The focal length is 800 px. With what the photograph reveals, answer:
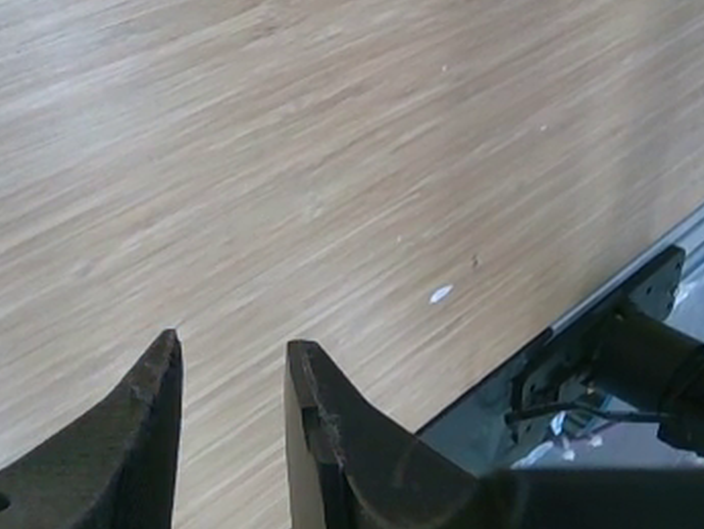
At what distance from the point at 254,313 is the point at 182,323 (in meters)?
0.04

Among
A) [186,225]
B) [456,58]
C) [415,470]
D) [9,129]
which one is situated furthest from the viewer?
[456,58]

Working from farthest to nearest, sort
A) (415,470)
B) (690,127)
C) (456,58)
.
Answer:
(690,127) > (456,58) > (415,470)

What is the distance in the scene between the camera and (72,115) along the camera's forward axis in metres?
0.24

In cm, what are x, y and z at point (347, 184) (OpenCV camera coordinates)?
(-0.2, -3.4, 34.8)

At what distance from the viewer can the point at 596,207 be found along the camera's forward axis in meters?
0.53

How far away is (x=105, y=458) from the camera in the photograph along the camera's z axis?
84 millimetres

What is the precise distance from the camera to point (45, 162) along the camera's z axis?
0.24 metres

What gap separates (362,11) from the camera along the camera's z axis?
0.31 meters

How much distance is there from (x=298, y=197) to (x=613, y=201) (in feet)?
0.95

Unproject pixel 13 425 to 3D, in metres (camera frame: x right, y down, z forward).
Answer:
(-0.120, 0.057, 0.274)

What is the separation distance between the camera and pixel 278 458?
1.305 feet

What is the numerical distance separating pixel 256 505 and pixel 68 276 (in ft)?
0.61

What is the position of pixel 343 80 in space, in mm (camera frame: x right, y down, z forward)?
(-4, -73, 319)

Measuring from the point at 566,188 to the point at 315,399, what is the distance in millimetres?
408

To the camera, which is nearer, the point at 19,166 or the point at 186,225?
the point at 19,166

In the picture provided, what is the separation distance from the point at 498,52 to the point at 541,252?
0.16 m

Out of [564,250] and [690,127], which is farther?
[690,127]

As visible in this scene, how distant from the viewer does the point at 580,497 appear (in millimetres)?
35

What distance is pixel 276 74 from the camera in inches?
11.52

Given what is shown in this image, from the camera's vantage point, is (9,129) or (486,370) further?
(486,370)

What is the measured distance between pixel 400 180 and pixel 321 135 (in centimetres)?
6.2

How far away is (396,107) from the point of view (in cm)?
34.9
